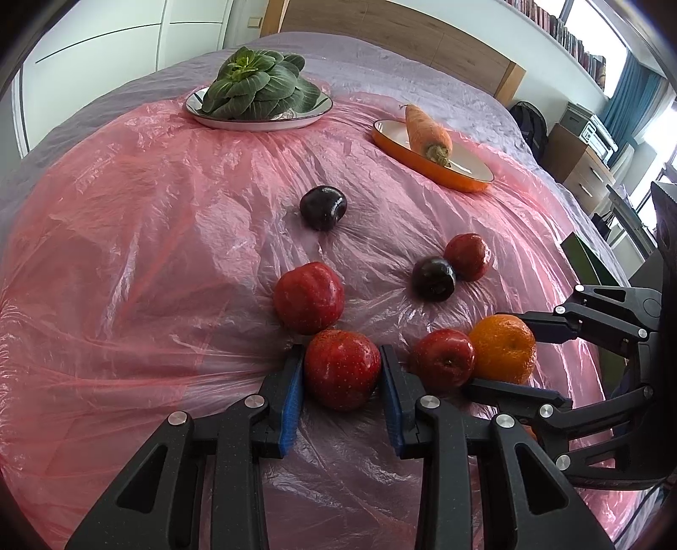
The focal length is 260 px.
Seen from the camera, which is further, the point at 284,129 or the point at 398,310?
the point at 284,129

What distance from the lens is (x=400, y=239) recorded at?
6.50 inches

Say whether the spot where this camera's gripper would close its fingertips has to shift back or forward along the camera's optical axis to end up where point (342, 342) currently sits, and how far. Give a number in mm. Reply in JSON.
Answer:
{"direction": "back", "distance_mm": 31}

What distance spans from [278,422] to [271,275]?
0.070 m

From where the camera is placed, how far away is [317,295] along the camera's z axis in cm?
10.8

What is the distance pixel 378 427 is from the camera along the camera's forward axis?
96mm

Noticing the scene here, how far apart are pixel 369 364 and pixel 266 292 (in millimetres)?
56

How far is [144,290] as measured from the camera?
3.64 inches

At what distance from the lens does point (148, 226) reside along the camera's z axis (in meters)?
0.107

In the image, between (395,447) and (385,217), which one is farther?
(385,217)

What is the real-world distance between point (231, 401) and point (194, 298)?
4.7 centimetres

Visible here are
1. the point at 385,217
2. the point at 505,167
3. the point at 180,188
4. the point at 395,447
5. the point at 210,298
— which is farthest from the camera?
the point at 505,167

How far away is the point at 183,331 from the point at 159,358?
1.6 cm

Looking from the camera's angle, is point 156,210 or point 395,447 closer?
point 395,447

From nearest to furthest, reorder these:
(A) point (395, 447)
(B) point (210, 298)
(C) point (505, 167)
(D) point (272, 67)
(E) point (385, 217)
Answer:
1. (A) point (395, 447)
2. (B) point (210, 298)
3. (E) point (385, 217)
4. (D) point (272, 67)
5. (C) point (505, 167)

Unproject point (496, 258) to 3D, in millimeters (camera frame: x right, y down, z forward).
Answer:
(118, -21, 168)

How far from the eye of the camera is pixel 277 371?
9.5 centimetres

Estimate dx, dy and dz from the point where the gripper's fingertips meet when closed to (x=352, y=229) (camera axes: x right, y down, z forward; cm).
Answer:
(0.9, -7.1, 3.1)

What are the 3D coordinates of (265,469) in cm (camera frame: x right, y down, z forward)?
(-2.6, 6.6, 7.3)

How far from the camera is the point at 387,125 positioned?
29.8 cm

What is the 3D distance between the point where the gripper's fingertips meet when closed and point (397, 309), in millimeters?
39

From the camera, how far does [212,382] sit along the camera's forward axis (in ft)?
0.274

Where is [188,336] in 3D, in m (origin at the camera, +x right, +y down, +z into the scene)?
(-0.060, 0.021, 0.090)

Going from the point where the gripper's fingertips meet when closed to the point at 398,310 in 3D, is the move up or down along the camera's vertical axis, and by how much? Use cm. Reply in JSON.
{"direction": "up", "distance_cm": 2.1}

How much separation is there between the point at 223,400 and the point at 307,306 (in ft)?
0.169

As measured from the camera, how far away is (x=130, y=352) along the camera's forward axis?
0.253 ft

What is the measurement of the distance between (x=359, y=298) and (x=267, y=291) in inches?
1.86
